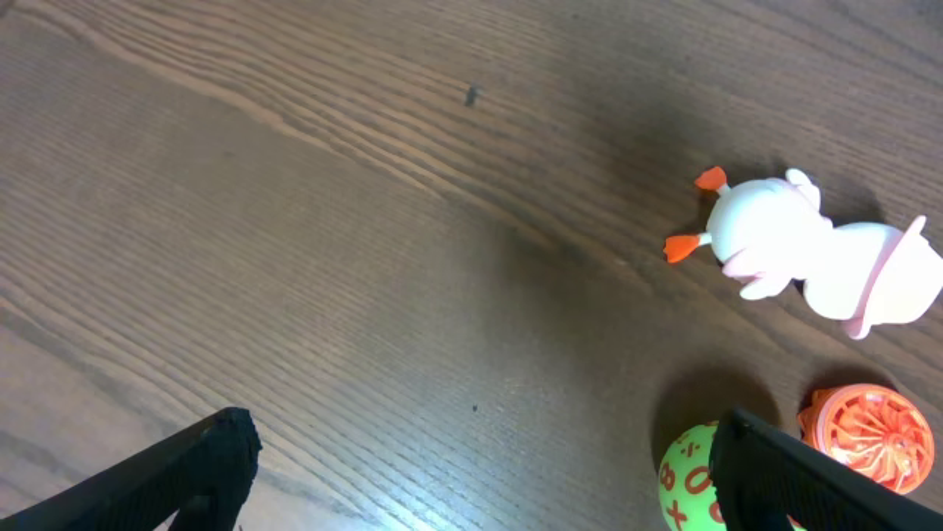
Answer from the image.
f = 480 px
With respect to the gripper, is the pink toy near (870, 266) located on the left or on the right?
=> Right.
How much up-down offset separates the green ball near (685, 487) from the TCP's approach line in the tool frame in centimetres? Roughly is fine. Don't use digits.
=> Eleven centimetres down.
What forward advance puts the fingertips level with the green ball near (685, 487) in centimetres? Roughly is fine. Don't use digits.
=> Seven centimetres.
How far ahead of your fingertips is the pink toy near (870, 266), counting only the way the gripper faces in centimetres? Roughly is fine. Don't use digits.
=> Thirteen centimetres.
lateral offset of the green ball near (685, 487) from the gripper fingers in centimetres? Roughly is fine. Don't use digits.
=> Nine centimetres to the right.
